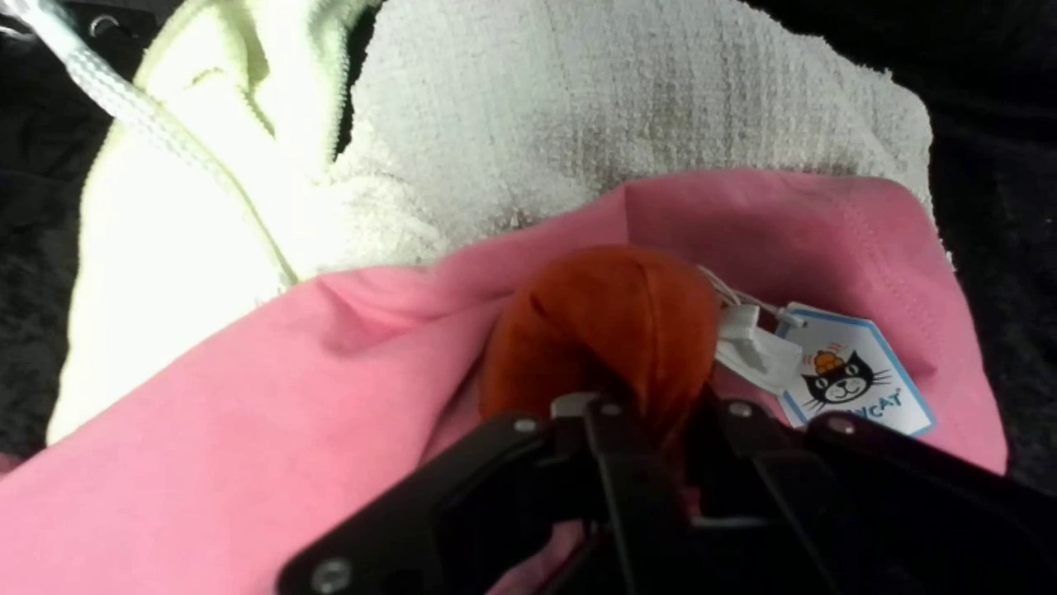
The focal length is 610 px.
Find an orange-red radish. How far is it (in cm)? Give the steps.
Location: (612, 319)
Opposite edges: (499, 318), (712, 367)
Size in pixels = √((712 - 499)² + (367 - 318)²) = 219 px
Actual size ≈ 5.7 cm
Depth = focal length · actual size / size in pixels = 610 · 5.7 / 219 = 15.9 cm
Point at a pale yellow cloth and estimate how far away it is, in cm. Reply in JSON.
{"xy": [149, 240], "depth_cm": 22.0}
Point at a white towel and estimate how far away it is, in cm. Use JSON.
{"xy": [561, 116], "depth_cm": 19.4}
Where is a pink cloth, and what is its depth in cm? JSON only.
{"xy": [346, 388], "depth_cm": 18.5}
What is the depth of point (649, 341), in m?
0.143
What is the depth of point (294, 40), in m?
0.212
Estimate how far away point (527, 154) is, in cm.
19.5
